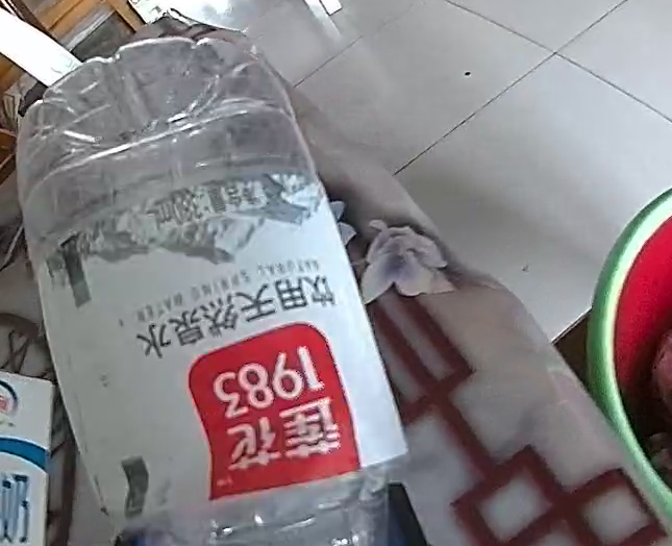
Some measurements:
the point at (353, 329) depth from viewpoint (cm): 10
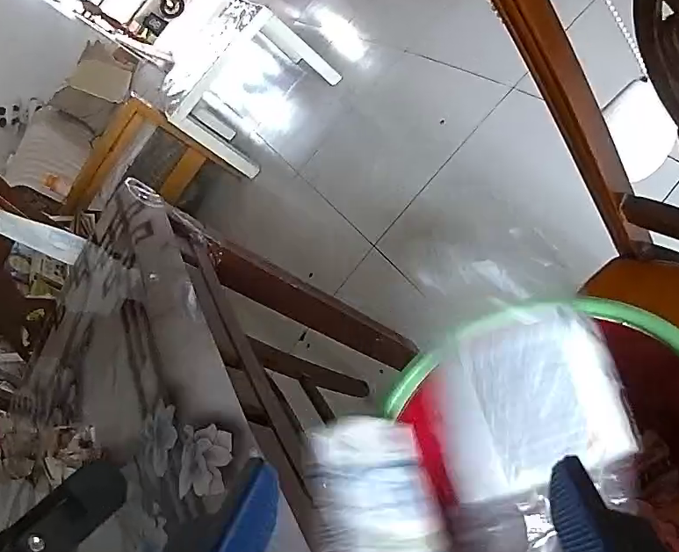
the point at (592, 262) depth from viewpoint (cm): 101
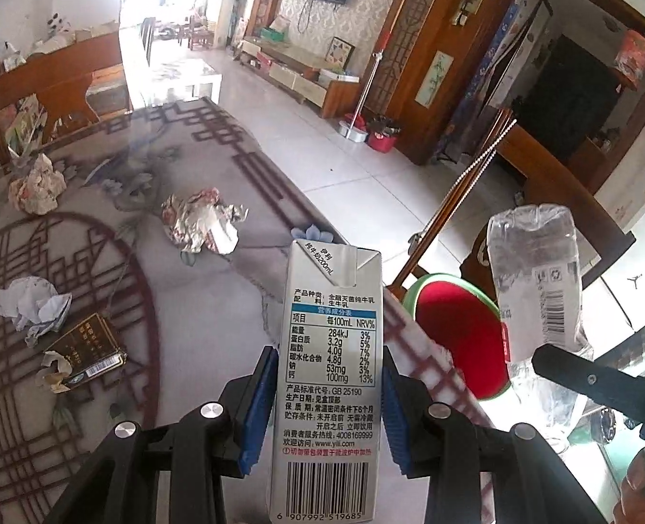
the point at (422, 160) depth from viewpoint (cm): 224
